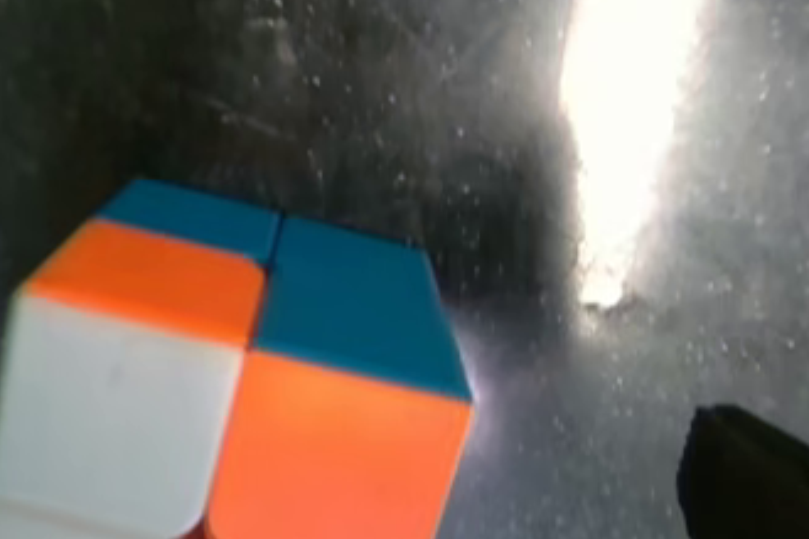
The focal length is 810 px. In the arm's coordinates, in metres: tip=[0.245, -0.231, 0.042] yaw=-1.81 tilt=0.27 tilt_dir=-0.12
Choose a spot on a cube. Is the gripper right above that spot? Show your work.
Cube: at (237, 409)
Spot straight below the gripper: (320, 405)
Gap right in the picture ≈ -0.007 m
Gap up in the picture ≈ 0.009 m
Picture right, in the arm's axes = (cos(yaw), sin(yaw)) = (cos(-1.81), sin(-1.81)) = (-0.237, -0.972)
Picture up, in the arm's axes = (-sin(yaw), cos(yaw)) = (0.972, -0.237)
Move = gap right * picture right + gap up * picture up = -0.007 * (-0.237, -0.972) + 0.009 * (0.972, -0.237) = (0.010, 0.005) m
Target = tip + move = (0.245, -0.231) + (0.010, 0.005) = (0.255, -0.226) m
Length of the move = sqrt(0.010^2 + 0.005^2) = 0.011 m
Lined up (within 0.02 m)? 0.011 < 0.02, so yes
